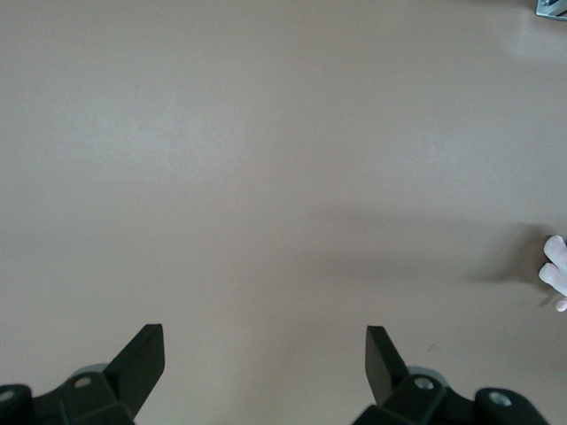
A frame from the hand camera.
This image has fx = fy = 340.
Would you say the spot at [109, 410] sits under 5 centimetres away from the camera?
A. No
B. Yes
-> A.
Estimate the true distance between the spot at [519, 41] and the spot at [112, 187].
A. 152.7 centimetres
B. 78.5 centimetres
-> B.
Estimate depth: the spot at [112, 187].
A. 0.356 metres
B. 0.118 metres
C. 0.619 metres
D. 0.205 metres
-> C.
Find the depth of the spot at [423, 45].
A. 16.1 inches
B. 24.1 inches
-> B.
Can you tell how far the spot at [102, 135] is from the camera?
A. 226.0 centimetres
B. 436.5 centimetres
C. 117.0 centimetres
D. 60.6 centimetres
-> D.
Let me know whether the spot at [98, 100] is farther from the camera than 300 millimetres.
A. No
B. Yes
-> B.
